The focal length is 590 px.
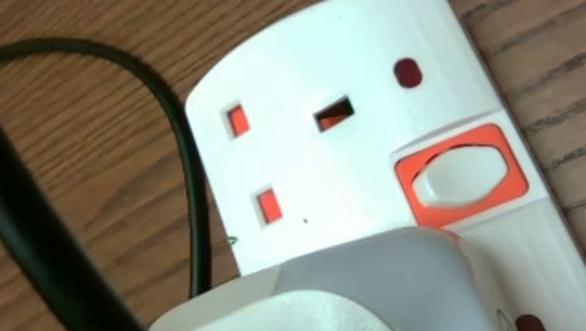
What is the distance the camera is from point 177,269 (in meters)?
0.175

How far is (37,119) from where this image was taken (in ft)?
0.702

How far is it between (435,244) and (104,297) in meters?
0.058

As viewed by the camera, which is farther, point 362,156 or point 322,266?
point 362,156

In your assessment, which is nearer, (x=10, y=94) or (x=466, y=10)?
(x=466, y=10)

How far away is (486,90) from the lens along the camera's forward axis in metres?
0.121

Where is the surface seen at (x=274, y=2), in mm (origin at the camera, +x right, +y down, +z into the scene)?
(-6, -46, 172)

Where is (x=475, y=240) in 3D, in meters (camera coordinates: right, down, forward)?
(0.034, 0.014, 0.113)

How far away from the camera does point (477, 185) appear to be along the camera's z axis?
0.380 ft

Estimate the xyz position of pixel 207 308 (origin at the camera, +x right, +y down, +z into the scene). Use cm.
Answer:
(-1.5, 2.5, 10.3)

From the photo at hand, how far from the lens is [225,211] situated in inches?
5.46

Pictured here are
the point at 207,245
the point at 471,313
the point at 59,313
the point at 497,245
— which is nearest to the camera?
the point at 59,313

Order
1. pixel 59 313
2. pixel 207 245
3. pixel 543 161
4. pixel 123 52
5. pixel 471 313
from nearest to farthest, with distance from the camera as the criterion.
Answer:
1. pixel 59 313
2. pixel 471 313
3. pixel 543 161
4. pixel 207 245
5. pixel 123 52

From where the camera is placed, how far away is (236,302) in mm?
98

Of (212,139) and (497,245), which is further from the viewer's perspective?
(212,139)

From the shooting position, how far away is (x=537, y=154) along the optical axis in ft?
0.438

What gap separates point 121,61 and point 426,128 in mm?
113

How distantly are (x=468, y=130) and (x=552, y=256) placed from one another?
0.092ft

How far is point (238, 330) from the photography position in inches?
3.73

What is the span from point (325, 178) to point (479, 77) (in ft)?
0.120

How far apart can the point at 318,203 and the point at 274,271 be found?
3.0 centimetres

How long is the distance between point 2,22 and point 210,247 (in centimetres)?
13.6

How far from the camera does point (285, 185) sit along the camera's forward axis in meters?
0.132
